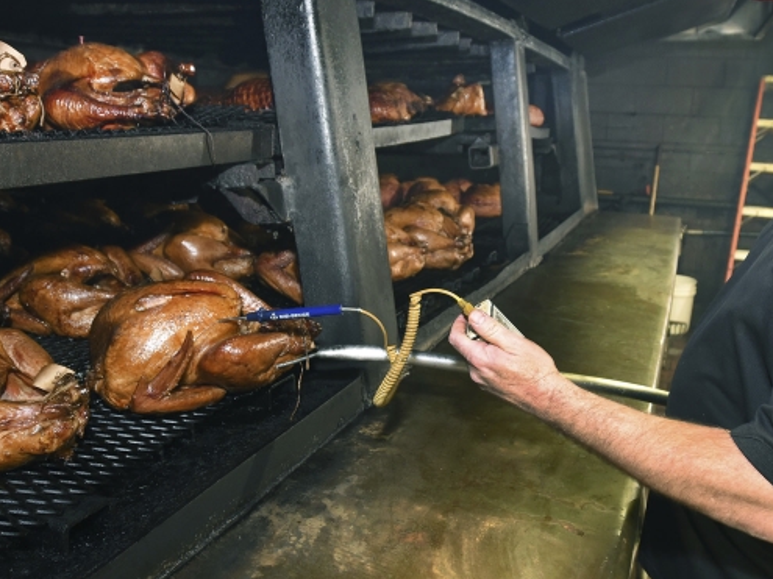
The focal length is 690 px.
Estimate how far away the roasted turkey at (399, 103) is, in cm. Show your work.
Edge pixels: (369, 103), (431, 103)
Actual span: about 37.5 cm
Span in the image = 431 - 369 = 62 px
Distance = focal length * actual span / span in the image = 690 * 37.5 / 62 = 417.3 cm
